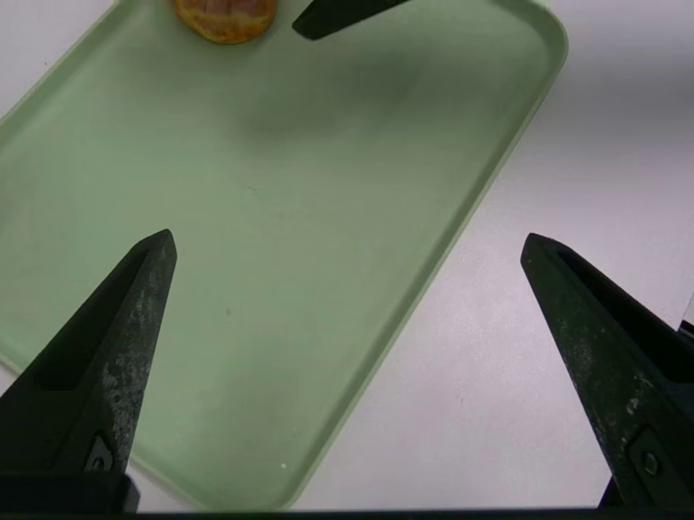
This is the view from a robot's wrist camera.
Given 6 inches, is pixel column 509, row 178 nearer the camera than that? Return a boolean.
False

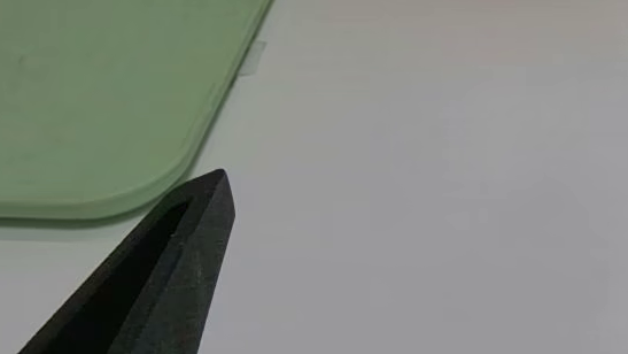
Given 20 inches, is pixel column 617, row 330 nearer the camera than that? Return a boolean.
True

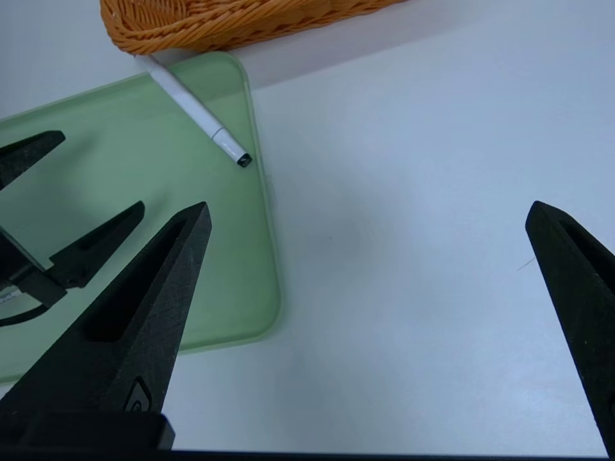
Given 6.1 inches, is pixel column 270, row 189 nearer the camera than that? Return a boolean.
False

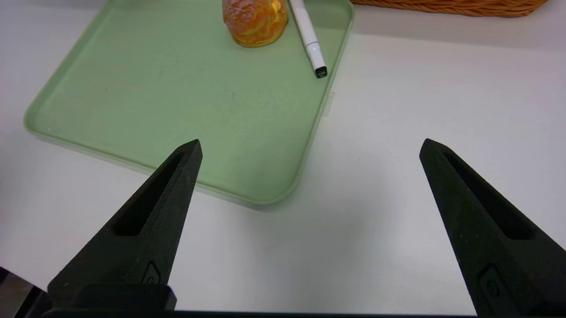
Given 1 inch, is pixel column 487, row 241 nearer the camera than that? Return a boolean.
False

